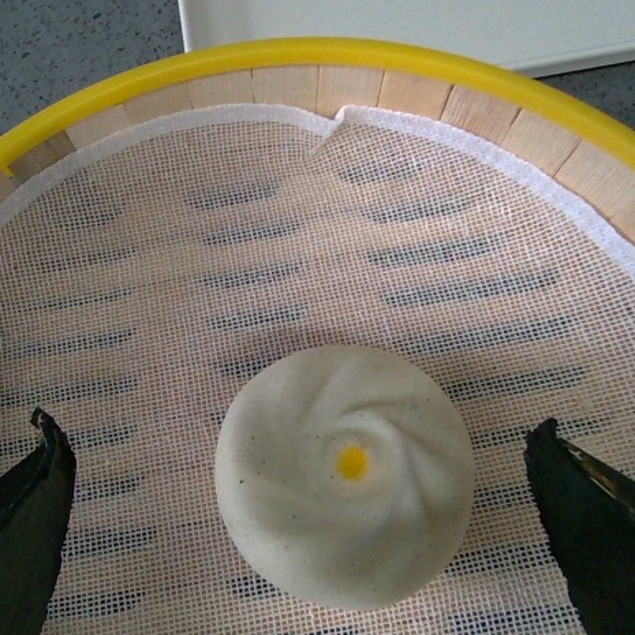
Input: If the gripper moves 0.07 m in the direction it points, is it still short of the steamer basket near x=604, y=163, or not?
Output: no
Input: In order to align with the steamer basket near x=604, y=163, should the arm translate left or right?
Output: Right!
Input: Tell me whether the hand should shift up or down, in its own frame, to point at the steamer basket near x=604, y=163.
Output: Up
